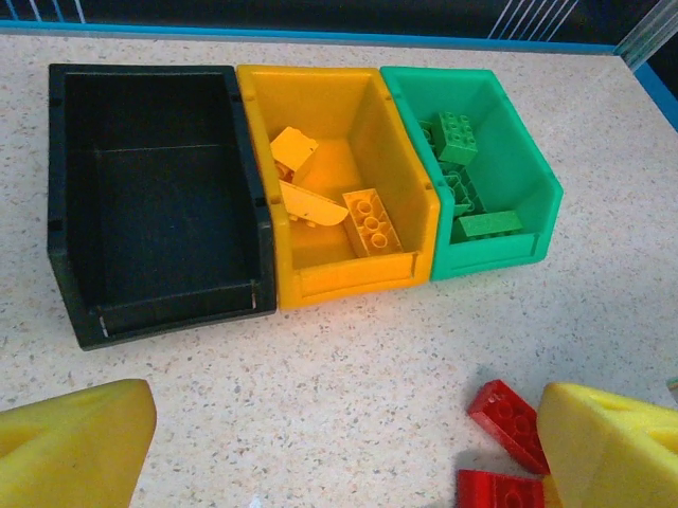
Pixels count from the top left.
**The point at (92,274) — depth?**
10.1 in

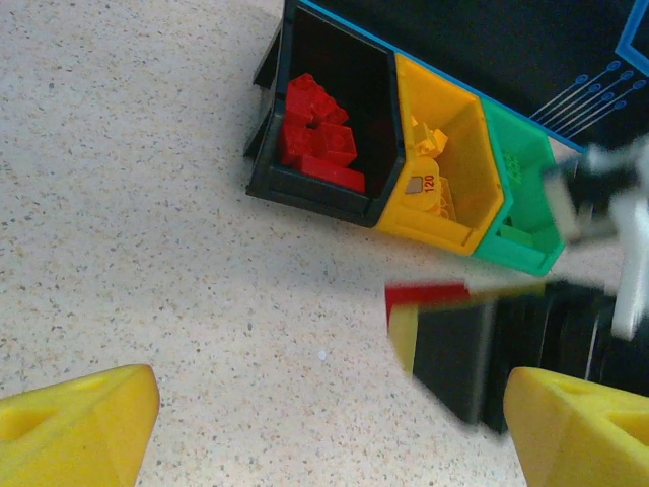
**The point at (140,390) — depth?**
3.4 in

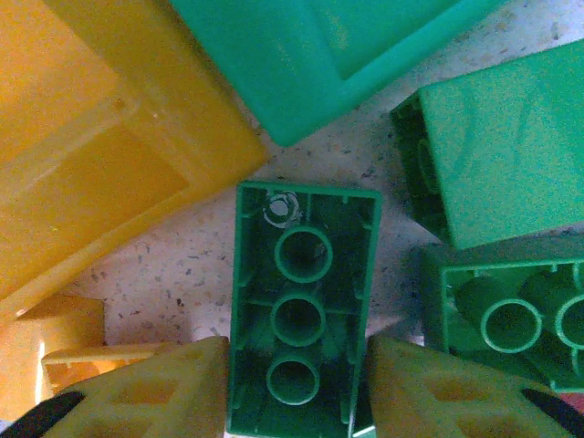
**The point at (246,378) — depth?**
4.1 in

